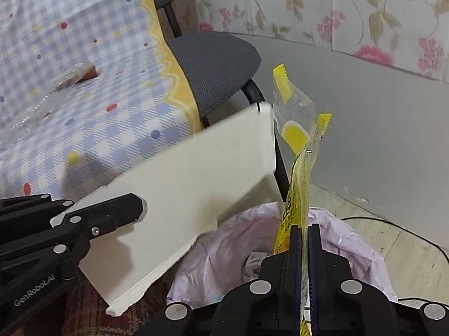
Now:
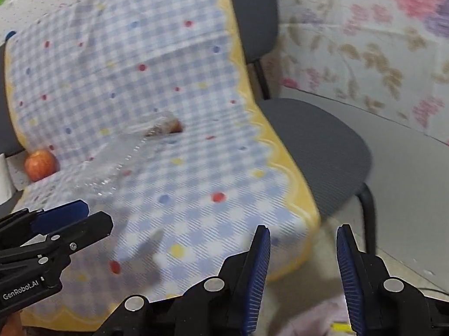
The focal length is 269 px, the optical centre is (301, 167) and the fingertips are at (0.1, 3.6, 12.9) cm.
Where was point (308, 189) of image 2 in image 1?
[188, 84]
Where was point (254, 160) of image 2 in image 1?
[149, 77]
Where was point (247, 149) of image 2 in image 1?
[145, 71]
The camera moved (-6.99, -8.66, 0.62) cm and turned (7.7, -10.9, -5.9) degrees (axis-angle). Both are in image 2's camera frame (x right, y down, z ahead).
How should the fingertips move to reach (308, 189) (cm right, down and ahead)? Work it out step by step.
Same point in image 1: (188, 84)
Lens distortion: too large to triangulate
Estimated depth ≈ 29.1 cm
Right of the camera = (x - centre x) * depth / focal length = (308 - 301) * 29.1 / 269 = 0.8 cm
Down from the camera = (y - centre y) * depth / focal length = (189 - 167) * 29.1 / 269 = 2.4 cm
Offset = (right, down, depth) - fingertips = (0.8, 2.4, 29.1) - (0.1, 3.6, 12.9) = (0.7, -1.2, 16.2) cm
Would the fingertips close on that exact spot? no
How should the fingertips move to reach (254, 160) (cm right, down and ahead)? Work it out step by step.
Same point in image 1: (149, 77)
Lens distortion: too large to triangulate
Estimated depth ≈ 34.5 cm
Right of the camera = (x - centre x) * depth / focal length = (254 - 301) * 34.5 / 269 = -6.0 cm
Down from the camera = (y - centre y) * depth / focal length = (160 - 167) * 34.5 / 269 = -0.9 cm
Offset = (right, down, depth) - fingertips = (-6.0, -0.9, 34.5) - (0.1, 3.6, 12.9) = (-6.1, -4.5, 21.6) cm
Would the fingertips close on that exact spot? no
